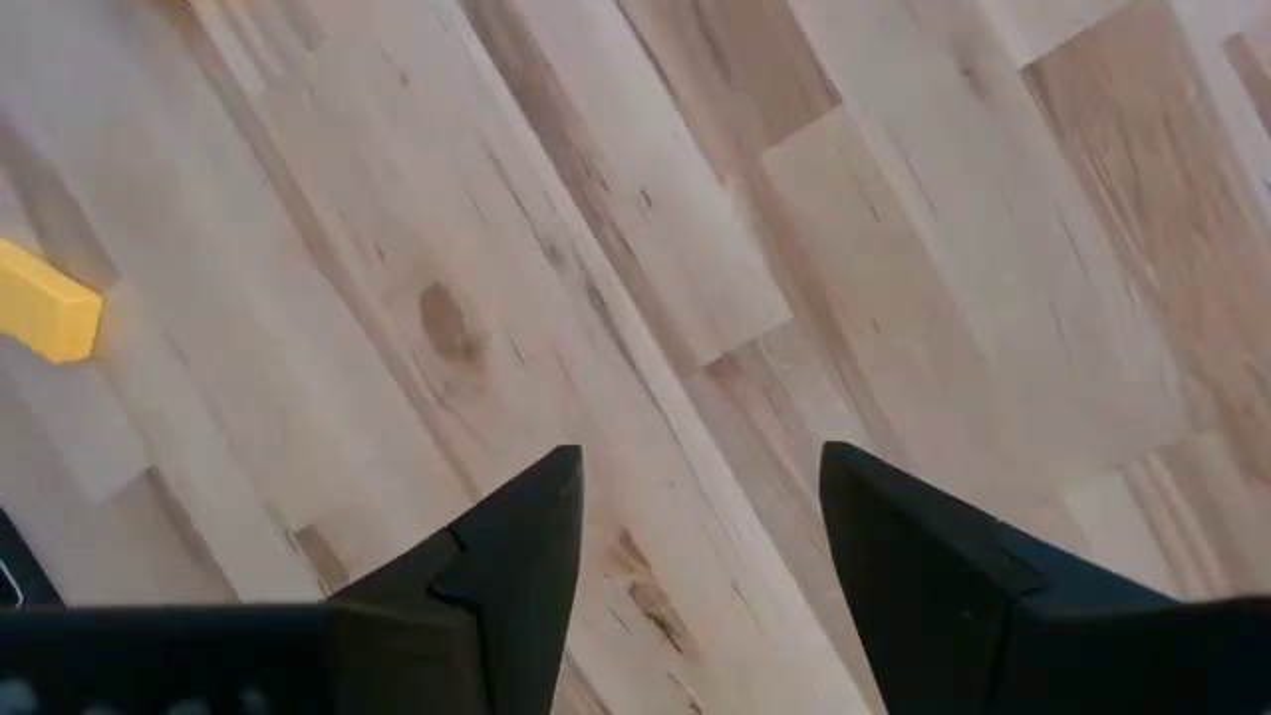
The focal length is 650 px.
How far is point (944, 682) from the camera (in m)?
0.070
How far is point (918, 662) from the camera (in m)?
0.075
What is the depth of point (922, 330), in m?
0.200
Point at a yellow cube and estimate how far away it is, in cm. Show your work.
Location: (50, 308)
Edges: (20, 341), (58, 273)
Size in pixels = sqrt((58 - 20)^2 + (341 - 273)^2) = 78 px
Physical size: about 3.2 cm
Distance = focal length * physical size / size in pixels = 650 * 3.2 / 78 = 26.7 cm
